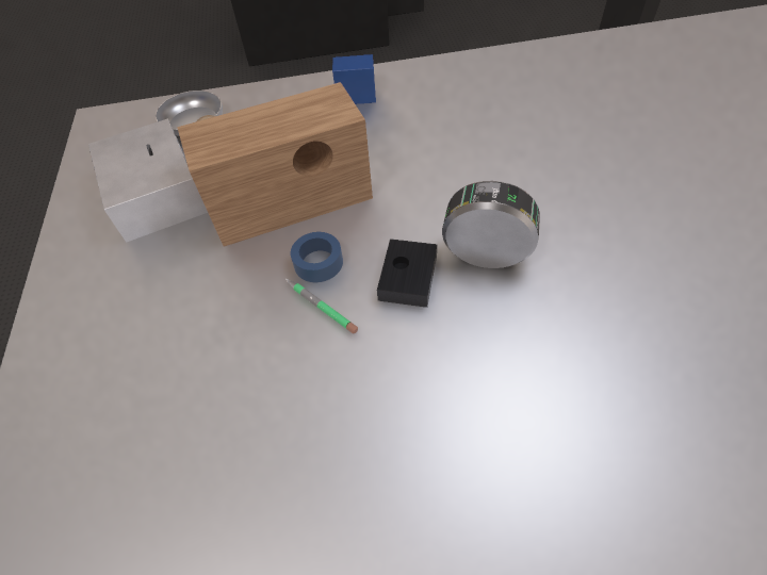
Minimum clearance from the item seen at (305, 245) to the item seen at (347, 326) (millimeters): 8
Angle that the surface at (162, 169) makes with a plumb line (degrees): 90
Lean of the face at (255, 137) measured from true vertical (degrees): 90
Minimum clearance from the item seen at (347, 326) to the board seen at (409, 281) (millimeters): 35
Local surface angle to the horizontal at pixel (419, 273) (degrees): 0
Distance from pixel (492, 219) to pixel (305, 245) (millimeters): 183
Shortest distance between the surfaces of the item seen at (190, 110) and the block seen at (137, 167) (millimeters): 15
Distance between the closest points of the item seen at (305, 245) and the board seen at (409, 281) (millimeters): 43
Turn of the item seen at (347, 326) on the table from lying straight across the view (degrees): 41
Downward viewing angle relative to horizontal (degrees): 53
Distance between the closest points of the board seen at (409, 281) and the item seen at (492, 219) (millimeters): 11
